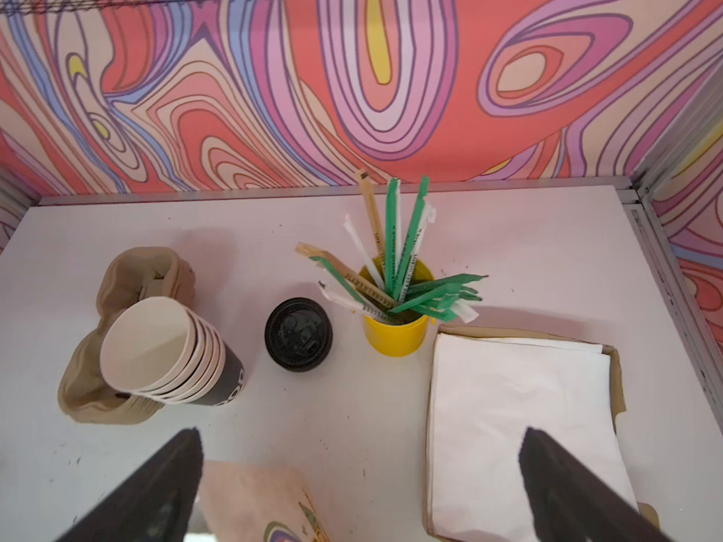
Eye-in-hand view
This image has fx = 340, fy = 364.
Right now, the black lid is 15.9 inches from the gripper tips.
